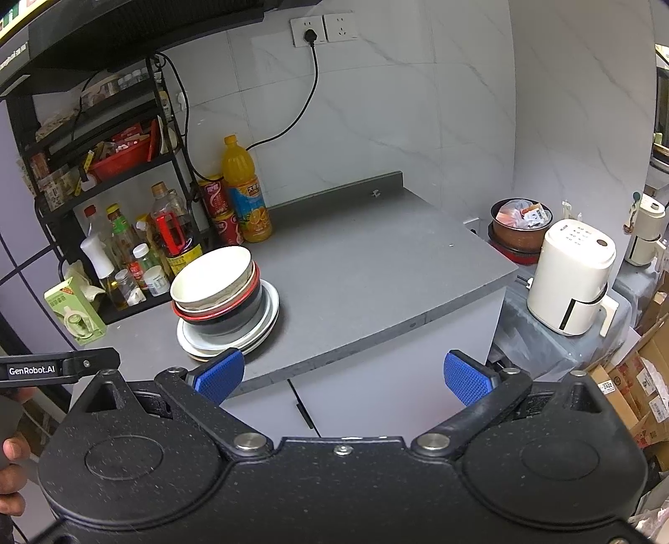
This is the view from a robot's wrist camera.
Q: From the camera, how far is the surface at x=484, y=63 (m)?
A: 0.70 m
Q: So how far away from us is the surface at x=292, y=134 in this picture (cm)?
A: 71 cm
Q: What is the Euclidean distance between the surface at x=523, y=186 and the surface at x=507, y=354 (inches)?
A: 26 in
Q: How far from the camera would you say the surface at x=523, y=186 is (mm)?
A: 1009 mm
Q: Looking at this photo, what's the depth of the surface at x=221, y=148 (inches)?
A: 27 in
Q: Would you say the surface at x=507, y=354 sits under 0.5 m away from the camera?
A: no
